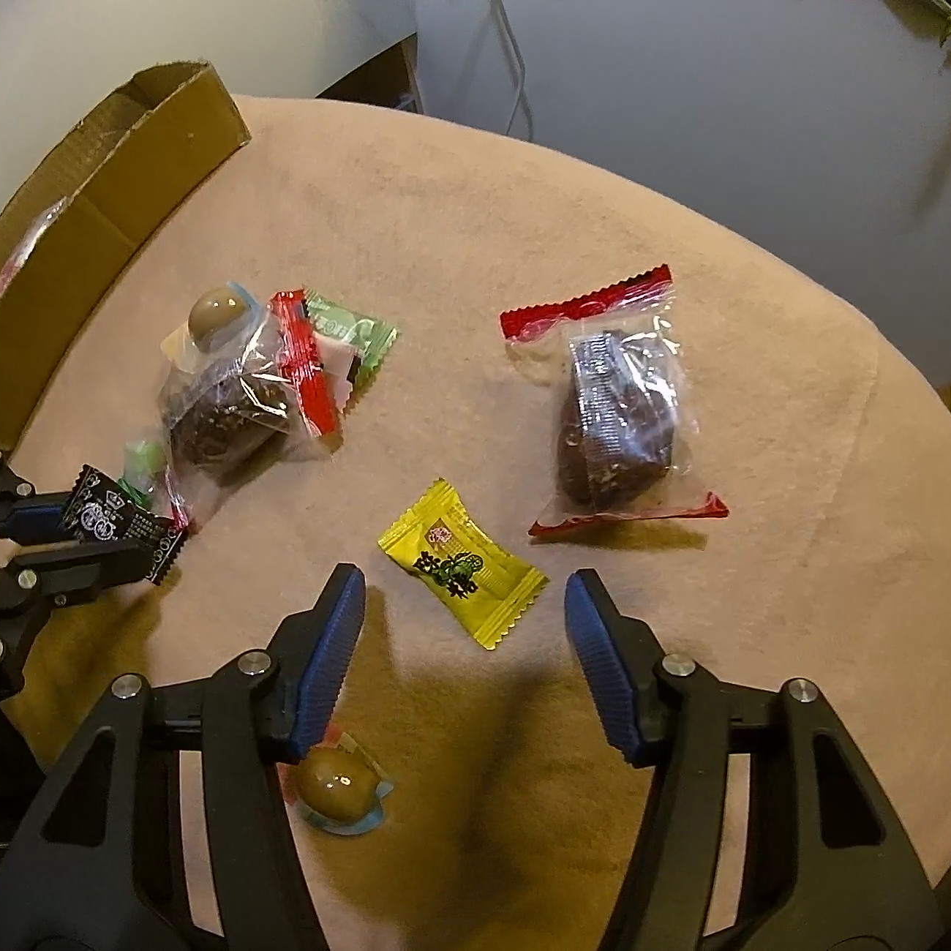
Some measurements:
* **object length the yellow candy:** 4.4 centimeters
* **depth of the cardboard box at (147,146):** 14.5 centimeters
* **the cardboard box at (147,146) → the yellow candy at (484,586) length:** 26.2 centimeters
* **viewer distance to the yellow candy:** 12.2 centimeters
